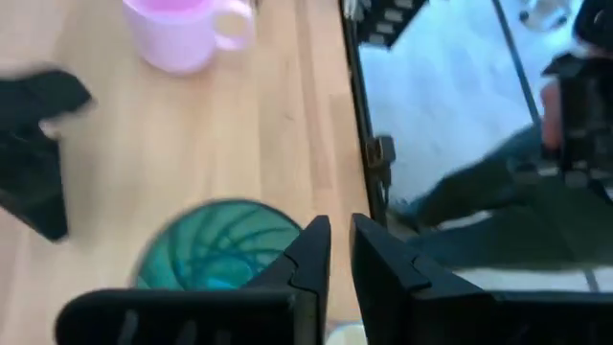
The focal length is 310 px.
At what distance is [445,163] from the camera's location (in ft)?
5.042

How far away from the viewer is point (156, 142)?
452 mm

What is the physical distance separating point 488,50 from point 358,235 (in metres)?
2.292

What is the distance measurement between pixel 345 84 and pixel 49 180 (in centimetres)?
48.1

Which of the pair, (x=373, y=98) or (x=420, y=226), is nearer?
(x=420, y=226)

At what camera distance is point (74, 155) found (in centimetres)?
41.5

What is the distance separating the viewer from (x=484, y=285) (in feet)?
4.610

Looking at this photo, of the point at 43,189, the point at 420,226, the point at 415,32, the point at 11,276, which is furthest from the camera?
the point at 415,32

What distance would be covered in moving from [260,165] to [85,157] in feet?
0.780

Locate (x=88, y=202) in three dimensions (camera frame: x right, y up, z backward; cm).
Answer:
(-29.0, -3.5, -40.3)

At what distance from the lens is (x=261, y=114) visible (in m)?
0.515

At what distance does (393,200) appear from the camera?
4.377 ft

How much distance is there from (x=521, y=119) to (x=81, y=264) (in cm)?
214.3

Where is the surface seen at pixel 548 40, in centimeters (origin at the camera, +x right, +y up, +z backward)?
(174.1, 98.7, -223.3)

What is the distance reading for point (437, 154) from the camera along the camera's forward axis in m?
1.537

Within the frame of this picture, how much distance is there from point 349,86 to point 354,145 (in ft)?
0.398

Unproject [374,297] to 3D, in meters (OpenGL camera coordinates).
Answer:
(0.017, -0.033, -0.083)

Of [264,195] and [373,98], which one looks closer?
[264,195]

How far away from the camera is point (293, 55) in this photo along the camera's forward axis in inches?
22.56

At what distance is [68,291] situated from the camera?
0.368m

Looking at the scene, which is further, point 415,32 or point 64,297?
point 415,32

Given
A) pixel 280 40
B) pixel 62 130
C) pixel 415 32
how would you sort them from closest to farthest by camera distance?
pixel 62 130 → pixel 280 40 → pixel 415 32

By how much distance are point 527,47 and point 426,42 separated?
2.996ft
